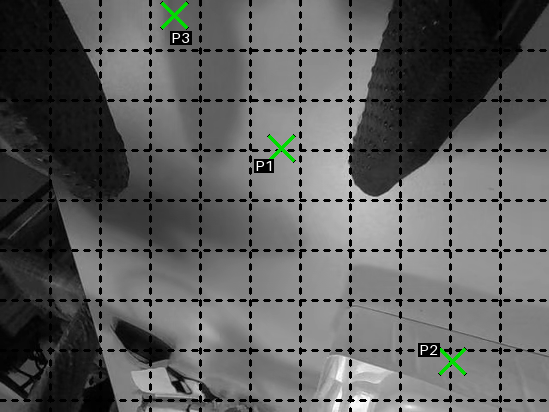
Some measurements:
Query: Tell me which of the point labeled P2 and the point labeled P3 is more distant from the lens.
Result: The point labeled P2
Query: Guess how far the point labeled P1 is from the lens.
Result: 115mm
